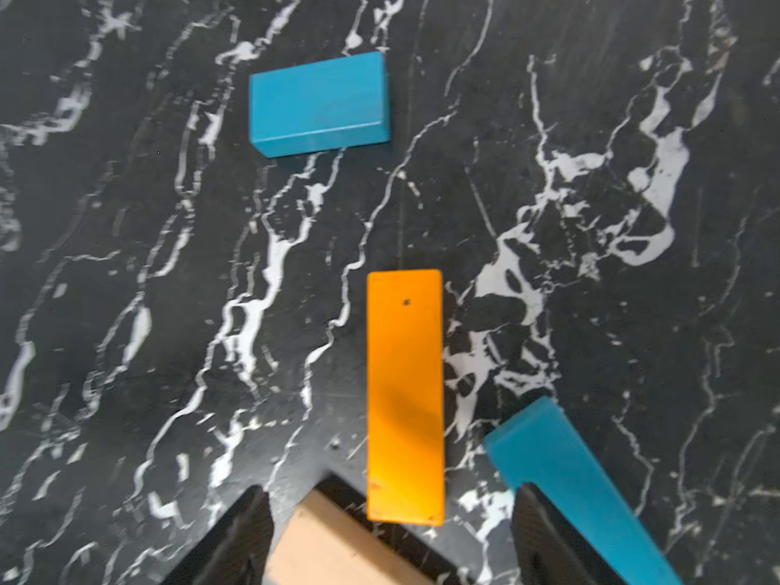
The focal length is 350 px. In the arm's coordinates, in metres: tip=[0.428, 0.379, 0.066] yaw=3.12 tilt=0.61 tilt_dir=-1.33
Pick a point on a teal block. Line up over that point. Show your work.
Teal block: at (319, 106)
Going straight down, the gripper lands at: (412, 461)
Error right in the picture ~ -0.039 m
Error up in the picture ~ 0.132 m
Picture right, in the arm's axes = (cos(yaw), sin(yaw)) = (cos(3.12), sin(3.12)) = (-1.000, 0.022)
Picture up, in the arm's axes = (-sin(yaw), cos(yaw)) = (-0.022, -1.000)
Move = error right * picture right + error up * picture up = -0.039 * (-1.000, 0.022) + 0.132 * (-0.022, -1.000) = (0.036, -0.133) m
New position = tip + move = (0.428, 0.379) + (0.036, -0.133) = (0.464, 0.246) m
Distance to move = sqrt(0.036**2 + (-0.133)**2) = 0.138 m
Already lined up (within 0.02 m)? 0.138 >= 0.02, so no
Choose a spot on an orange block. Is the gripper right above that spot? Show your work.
Orange block: at (405, 498)
Going straight down, the gripper lands at: (412, 461)
Error right in the picture ~ -0.002 m
Error up in the picture ~ -0.012 m
Picture right, in the arm's axes = (cos(yaw), sin(yaw)) = (cos(3.12), sin(3.12)) = (-1.000, 0.022)
Picture up, in the arm's axes = (-sin(yaw), cos(yaw)) = (-0.022, -1.000)
Move = error right * picture right + error up * picture up = -0.002 * (-1.000, 0.022) + (-0.012) * (-0.022, -1.000) = (0.002, 0.012) m
New position = tip + move = (0.428, 0.379) + (0.002, 0.012) = (0.430, 0.391) m
Distance to move = sqrt(0.002**2 + 0.012**2) = 0.012 m
Lined up (within 0.02 m)? 0.012 < 0.02, so yes
